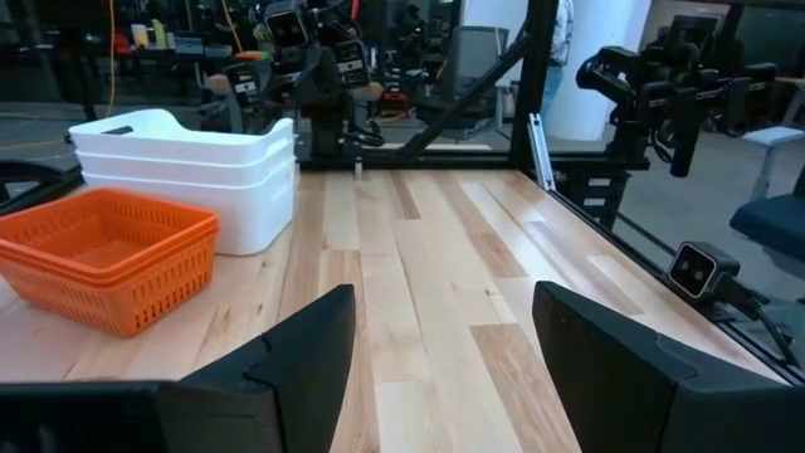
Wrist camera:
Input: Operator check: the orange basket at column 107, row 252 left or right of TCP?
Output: Pretty sure it's left.
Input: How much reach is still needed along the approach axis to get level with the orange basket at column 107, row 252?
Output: Around 286 mm to go.
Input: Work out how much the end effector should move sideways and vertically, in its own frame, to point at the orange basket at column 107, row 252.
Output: It's 320 mm left and 108 mm down.
